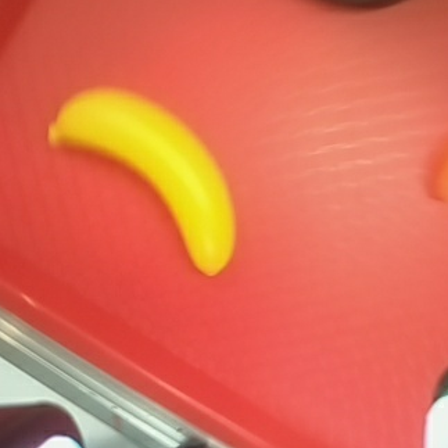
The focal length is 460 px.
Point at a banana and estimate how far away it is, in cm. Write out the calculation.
Position in the image: (119, 125)
Edges: (74, 97), (234, 233)
Size in the image = √((234 - 74)² + (233 - 97)²) = 210 px
Real size ≈ 8.3 cm
Distance = focal length · real size / size in the image = 460 · 8.3 / 210 = 18.2 cm
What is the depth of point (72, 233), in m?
0.19
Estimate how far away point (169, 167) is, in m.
0.18
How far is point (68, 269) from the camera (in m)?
0.19
